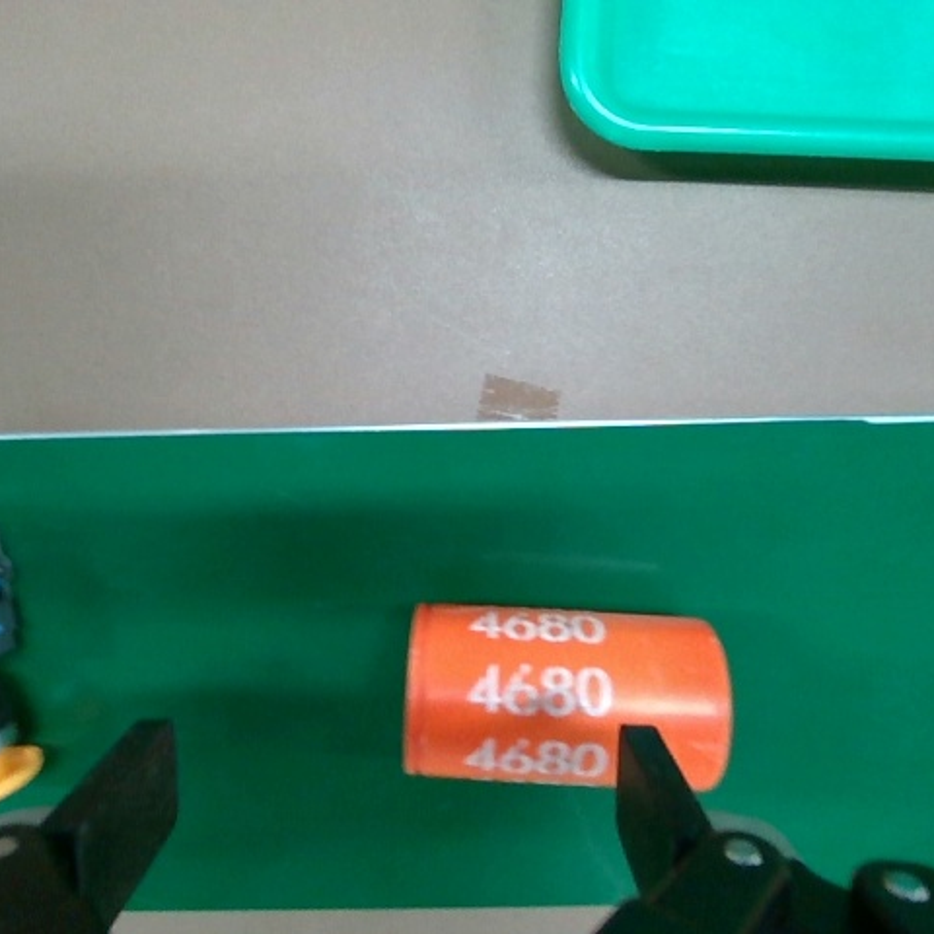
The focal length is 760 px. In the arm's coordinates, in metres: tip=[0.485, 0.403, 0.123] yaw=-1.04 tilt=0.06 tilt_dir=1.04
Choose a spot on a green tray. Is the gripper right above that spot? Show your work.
Green tray: at (882, 78)
Going straight down, the gripper lands at: (410, 706)
Error right in the picture ~ 0.167 m
Error up in the picture ~ 0.192 m
Picture right, in the arm's axes = (cos(yaw), sin(yaw)) = (cos(-1.04), sin(-1.04)) = (0.506, -0.862)
Picture up, in the arm's axes = (-sin(yaw), cos(yaw)) = (0.862, 0.506)
Move = error right * picture right + error up * picture up = 0.167 * (0.506, -0.862) + 0.192 * (0.862, 0.506) = (0.250, -0.047) m
Target = tip + move = (0.485, 0.403) + (0.250, -0.047) = (0.735, 0.356) m
Length of the move = sqrt(0.250**2 + (-0.047)**2) = 0.254 m
Lined up (within 0.02 m)? 0.254 >= 0.02, so no
